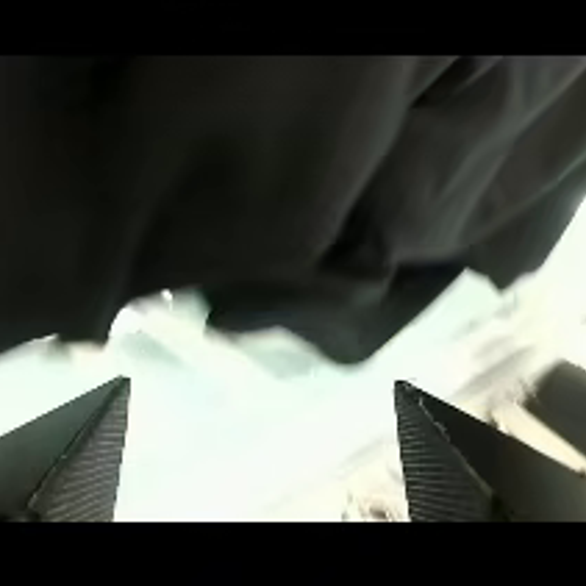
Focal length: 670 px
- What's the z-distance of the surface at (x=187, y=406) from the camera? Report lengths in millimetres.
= 242
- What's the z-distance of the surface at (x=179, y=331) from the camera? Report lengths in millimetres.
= 222
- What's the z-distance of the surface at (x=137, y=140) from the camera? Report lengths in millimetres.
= 178
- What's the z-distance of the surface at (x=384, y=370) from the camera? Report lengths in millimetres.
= 362
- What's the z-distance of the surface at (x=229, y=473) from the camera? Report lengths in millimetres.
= 284
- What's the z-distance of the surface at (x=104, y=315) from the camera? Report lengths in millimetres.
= 195
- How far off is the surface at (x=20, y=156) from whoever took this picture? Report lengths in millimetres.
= 156
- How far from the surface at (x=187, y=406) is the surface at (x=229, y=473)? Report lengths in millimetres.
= 56
